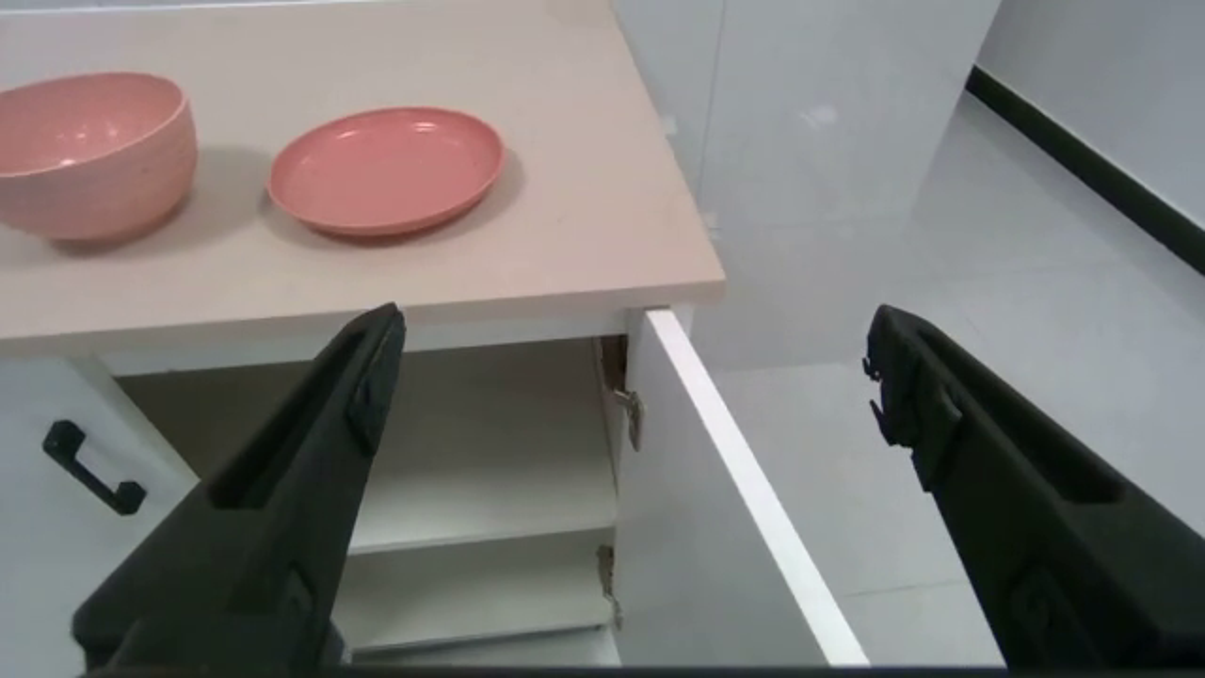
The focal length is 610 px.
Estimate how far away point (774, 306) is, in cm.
128.7
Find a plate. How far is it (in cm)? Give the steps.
Pixel: (396, 168)
Opposite edges: (268, 189), (503, 155)
Size in the image = sqrt((503 - 268)^2 + (189 - 155)^2) = 237 px
Real size ≈ 16.4 cm
Depth = focal length * real size / size in the image = 610 * 16.4 / 237 = 42.2 cm
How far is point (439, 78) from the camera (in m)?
0.58
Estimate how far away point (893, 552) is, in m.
1.04
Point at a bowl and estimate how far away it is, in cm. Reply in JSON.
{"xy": [98, 130], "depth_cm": 44.1}
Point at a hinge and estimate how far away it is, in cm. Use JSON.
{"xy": [626, 396], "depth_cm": 48.1}
